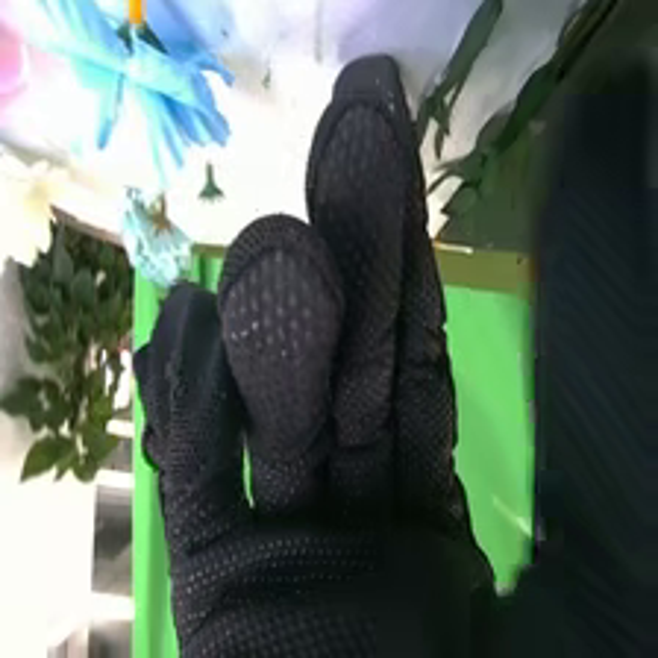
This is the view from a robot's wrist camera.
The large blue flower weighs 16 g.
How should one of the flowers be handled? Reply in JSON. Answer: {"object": "blue flower", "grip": "light pinch near the base of the bloom", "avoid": "crushing or pulling the petals"}
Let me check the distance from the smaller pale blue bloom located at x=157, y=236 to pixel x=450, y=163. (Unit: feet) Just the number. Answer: 0.6
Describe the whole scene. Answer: A black, textured glove-like gripper reaches across the middle of the view, in front of a bright green surface. Blue and pale flowers lie on a white surface at the upper left, with green leaves at the left and upper right. A dark shape covers much of the right side.
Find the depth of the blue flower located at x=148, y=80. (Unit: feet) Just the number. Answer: 0.3
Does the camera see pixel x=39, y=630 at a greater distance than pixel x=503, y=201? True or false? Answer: True
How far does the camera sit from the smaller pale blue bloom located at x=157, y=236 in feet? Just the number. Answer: 0.7
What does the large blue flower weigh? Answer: 16 g
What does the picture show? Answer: A black textured gripper is held over a bright green surface, with flowers and leaves around it.
